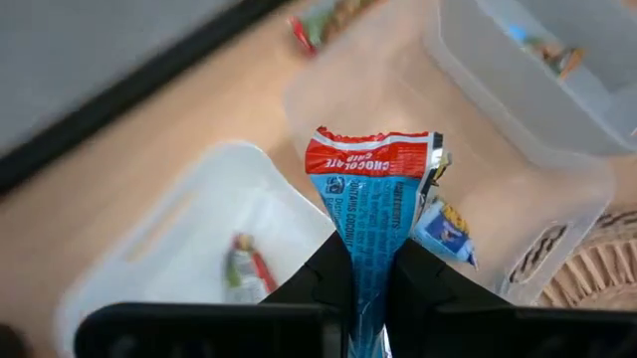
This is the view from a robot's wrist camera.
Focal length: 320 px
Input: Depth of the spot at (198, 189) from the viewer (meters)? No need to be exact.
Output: around 0.20 meters
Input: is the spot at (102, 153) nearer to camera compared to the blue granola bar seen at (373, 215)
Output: nope
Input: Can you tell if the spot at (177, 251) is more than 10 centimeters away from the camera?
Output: yep
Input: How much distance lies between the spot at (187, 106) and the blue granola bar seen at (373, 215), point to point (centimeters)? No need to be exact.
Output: around 23 centimeters
